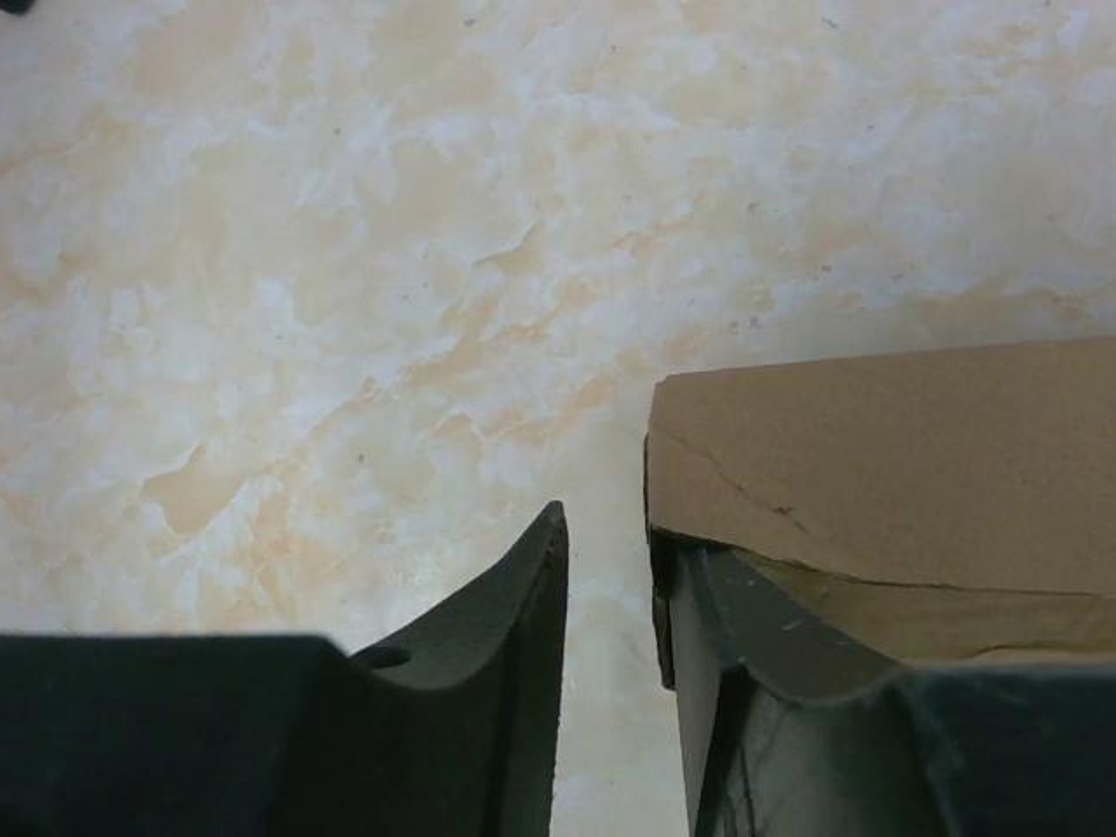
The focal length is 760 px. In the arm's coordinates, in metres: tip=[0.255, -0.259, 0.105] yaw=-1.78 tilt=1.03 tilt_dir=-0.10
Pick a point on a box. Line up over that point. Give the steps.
Box: at (1027, 501)
Spot straight below the gripper: (673, 523)
Gap right in the picture ≈ 0.071 m
Gap up in the picture ≈ 0.003 m
Picture right, in the arm's axes = (cos(yaw), sin(yaw)) = (cos(-1.78), sin(-1.78)) = (-0.208, -0.978)
Picture up, in the arm's axes = (-sin(yaw), cos(yaw)) = (0.978, -0.208)
Move = gap right × picture right + gap up × picture up = 0.071 × (-0.208, -0.978) + 0.003 × (0.978, -0.208) = (-0.012, -0.070) m
Target = tip + move = (0.255, -0.259) + (-0.012, -0.070) = (0.243, -0.329) m
Distance to move = √((-0.012)² + (-0.070)²) = 0.071 m
Lined up before moving (within 0.02 m)? 0.071 ≥ 0.02, so no
